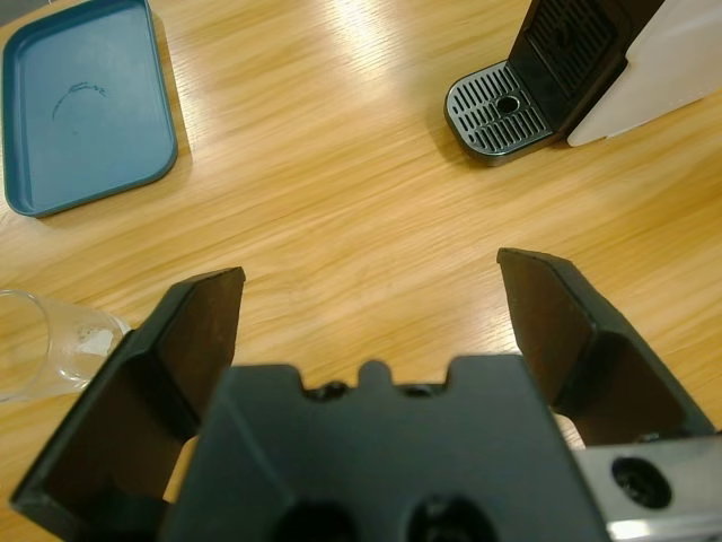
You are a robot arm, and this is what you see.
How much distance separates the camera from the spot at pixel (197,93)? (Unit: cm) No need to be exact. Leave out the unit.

33

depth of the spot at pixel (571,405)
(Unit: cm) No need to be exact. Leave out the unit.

9

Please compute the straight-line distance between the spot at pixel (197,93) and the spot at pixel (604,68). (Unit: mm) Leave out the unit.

352

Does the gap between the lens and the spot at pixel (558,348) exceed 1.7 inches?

Yes.

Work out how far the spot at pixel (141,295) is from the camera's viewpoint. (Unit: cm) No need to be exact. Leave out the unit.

30

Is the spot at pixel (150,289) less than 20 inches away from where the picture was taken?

Yes.

